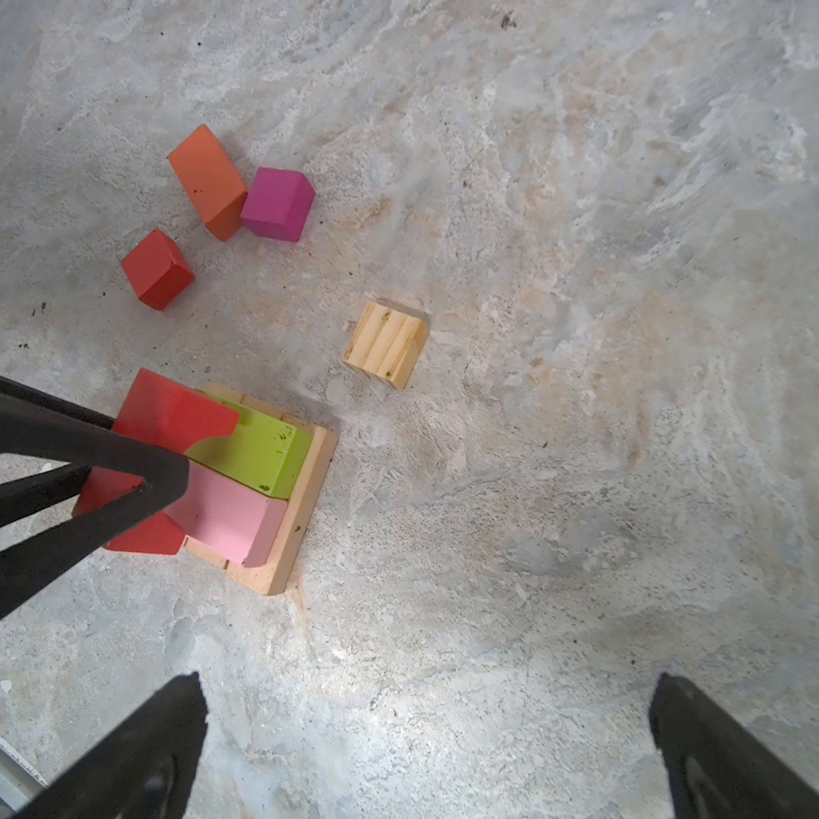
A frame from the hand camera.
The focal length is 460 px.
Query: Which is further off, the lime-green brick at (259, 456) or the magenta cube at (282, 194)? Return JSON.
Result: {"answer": "magenta cube"}
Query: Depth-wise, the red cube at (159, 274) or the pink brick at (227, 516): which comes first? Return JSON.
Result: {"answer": "pink brick"}
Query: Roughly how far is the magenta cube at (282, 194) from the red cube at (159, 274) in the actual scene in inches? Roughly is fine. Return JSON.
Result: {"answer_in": 3}
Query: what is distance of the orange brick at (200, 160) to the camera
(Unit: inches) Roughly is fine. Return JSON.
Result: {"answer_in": 10}
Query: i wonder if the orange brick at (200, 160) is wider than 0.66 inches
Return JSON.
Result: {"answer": true}
